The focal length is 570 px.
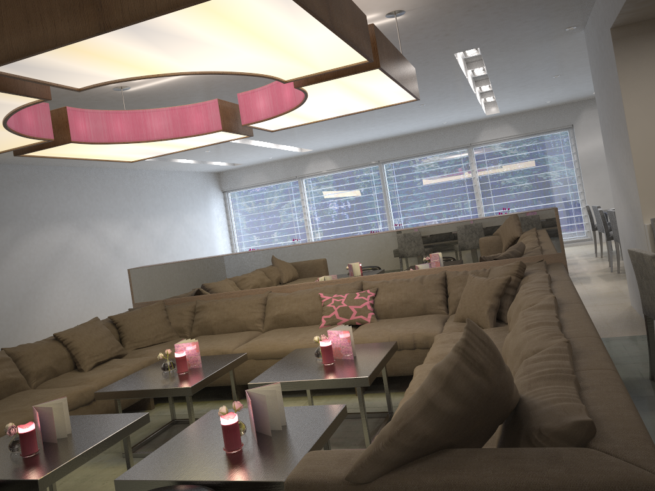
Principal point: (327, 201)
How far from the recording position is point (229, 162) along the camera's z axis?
420 inches

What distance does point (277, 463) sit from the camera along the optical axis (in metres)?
1.90

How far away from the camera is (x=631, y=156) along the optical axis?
390 centimetres

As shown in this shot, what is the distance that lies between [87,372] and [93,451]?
173 centimetres

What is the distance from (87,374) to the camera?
382 cm

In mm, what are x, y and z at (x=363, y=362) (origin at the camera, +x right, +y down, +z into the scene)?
(191, 854, 2983)

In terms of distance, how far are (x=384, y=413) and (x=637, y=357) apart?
1.70 m

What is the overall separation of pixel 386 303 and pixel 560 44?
3238mm

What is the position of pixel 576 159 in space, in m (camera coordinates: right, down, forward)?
(4.40, -0.73, 10.00)

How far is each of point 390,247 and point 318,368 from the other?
163 cm

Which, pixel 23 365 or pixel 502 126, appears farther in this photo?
pixel 502 126

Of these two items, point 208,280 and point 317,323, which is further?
point 208,280

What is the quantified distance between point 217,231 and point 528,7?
878 centimetres

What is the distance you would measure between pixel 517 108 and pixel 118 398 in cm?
817

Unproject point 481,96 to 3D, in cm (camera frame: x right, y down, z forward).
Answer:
(245, -166, 902)

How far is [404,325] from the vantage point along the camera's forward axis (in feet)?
12.4

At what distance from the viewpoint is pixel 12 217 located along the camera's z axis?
719cm

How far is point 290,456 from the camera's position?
6.38 ft

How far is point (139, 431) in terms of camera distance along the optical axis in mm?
3715

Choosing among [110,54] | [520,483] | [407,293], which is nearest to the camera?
[520,483]

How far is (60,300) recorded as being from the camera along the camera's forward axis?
7.70m

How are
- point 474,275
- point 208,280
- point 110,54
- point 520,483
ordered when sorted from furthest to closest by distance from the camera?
point 208,280
point 474,275
point 110,54
point 520,483

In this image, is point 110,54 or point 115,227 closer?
point 110,54
